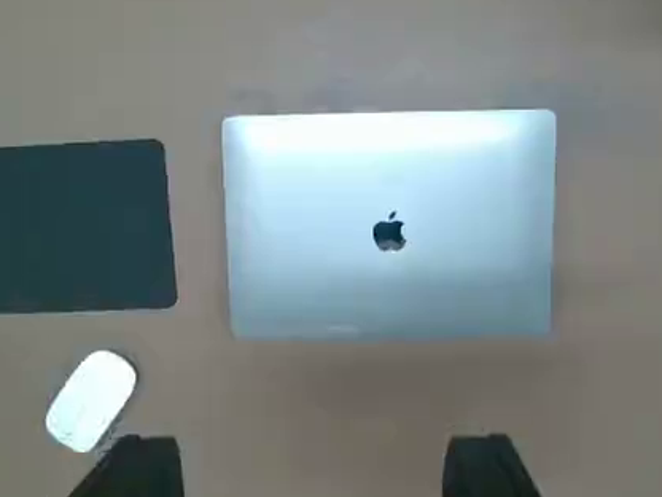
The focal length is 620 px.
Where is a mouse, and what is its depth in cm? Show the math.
Pixel: (89, 400)
Edges: (65, 382), (119, 417)
Size in pixels = sqrt((119 - 65)^2 + (417 - 382)^2) = 64 px
Physical size: about 6.3 cm
Distance from the camera = focal length * physical size / size in pixels = 620 * 6.3 / 64 = 61.0 cm
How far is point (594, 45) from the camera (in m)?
0.556
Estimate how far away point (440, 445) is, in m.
0.613
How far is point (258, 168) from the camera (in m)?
0.574
